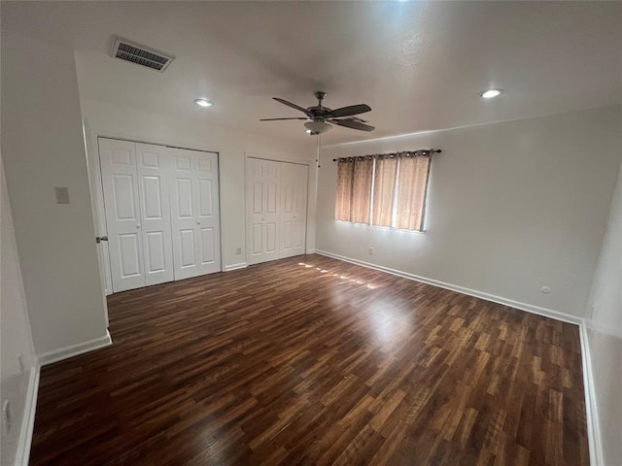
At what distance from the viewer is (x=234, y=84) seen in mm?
2367

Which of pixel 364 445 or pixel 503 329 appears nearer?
pixel 364 445

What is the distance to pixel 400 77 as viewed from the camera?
210cm

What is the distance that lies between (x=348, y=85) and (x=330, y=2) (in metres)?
1.02

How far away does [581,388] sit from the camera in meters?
1.94

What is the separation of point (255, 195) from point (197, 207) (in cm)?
107

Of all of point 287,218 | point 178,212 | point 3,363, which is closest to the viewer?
point 3,363

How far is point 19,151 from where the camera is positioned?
1.78m

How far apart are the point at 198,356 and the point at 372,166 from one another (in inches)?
156

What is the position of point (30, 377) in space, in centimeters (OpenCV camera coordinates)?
(-195, 100, 174)

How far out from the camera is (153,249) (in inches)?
143

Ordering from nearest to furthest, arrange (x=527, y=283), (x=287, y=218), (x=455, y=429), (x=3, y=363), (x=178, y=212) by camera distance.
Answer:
(x=3, y=363) < (x=455, y=429) < (x=527, y=283) < (x=178, y=212) < (x=287, y=218)

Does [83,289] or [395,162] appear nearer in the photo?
[83,289]

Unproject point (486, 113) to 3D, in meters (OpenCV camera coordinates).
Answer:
(2.04, -1.40, 2.92)

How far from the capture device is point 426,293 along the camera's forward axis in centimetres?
368

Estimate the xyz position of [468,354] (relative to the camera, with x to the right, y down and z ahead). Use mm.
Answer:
(1455, 1124, 2307)

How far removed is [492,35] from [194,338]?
129 inches

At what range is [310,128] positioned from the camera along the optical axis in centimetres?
255

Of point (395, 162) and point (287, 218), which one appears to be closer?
point (395, 162)

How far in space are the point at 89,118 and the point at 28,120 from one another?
4.56 ft

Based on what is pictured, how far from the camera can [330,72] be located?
80.5 inches

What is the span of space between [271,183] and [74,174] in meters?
3.17

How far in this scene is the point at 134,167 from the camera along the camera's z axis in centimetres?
335
